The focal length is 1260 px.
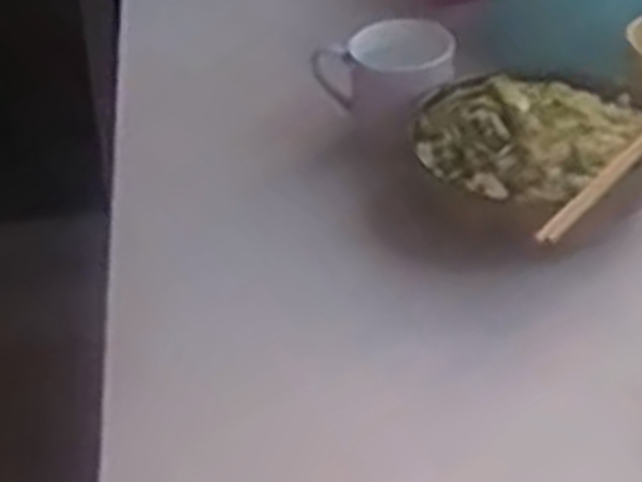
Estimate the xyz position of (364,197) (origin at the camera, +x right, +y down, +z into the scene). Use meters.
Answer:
(0.036, -0.036, 1.023)

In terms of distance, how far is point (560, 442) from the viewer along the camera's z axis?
2.695 ft

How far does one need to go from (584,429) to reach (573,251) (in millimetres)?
164

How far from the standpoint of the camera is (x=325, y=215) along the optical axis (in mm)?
1012

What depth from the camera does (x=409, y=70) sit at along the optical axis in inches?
40.84

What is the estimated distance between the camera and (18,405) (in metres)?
2.080

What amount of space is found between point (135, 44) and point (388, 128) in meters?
0.643

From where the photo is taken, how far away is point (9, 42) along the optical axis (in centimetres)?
192.5

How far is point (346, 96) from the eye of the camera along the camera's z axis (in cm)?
107.0

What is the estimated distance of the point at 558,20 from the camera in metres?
1.113

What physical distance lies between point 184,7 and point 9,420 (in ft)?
2.676

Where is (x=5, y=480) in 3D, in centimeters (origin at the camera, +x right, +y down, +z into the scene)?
(-50.6, 38.2, 211.0)

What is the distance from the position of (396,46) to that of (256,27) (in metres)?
0.583

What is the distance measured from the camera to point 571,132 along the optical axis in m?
0.940

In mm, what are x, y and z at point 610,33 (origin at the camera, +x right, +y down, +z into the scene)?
(262, -187, 1111)

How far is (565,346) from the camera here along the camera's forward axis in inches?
34.66
